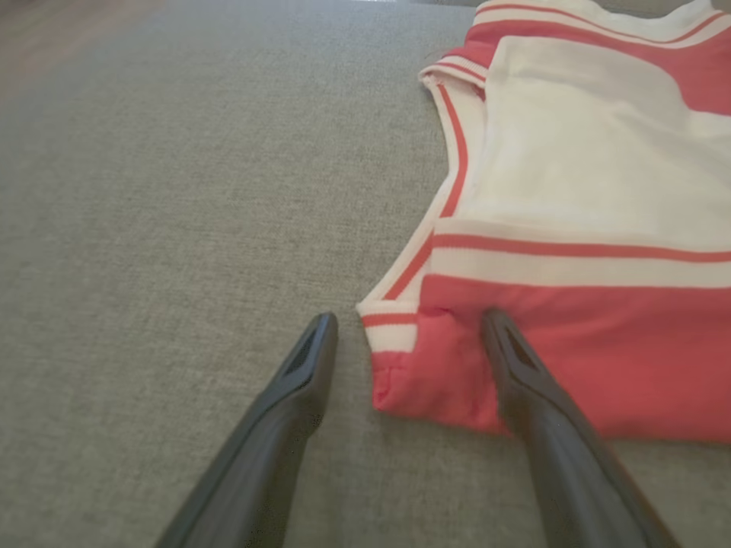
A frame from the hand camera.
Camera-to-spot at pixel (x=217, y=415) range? 3.9 in
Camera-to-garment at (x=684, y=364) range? 3.4 in
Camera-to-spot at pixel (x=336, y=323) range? 4.1 in
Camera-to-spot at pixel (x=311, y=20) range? 10.2 in
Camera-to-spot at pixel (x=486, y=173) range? 5.0 in
